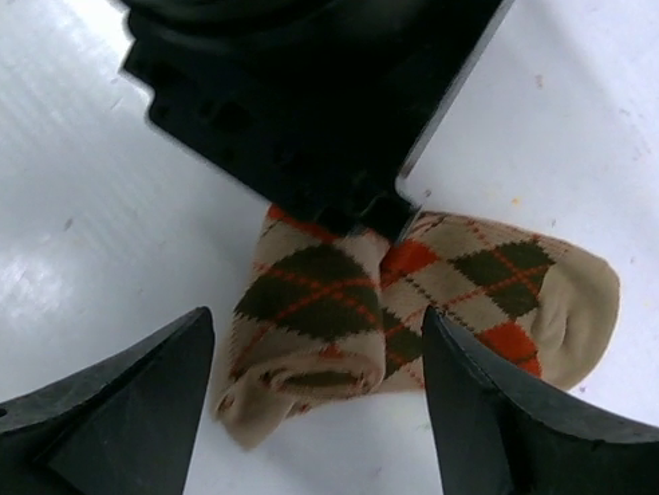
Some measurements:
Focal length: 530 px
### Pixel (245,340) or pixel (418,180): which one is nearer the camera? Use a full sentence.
Between pixel (418,180) and pixel (245,340), the nearer to the camera turns out to be pixel (245,340).

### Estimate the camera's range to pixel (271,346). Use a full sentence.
The photo places pixel (271,346) at a depth of 16.6 centimetres.

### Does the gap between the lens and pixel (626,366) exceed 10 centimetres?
yes

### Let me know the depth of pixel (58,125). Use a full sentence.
Pixel (58,125) appears at a camera distance of 19.0 centimetres.

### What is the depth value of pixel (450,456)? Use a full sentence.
Relative to the camera, pixel (450,456) sits at a depth of 11.2 centimetres.

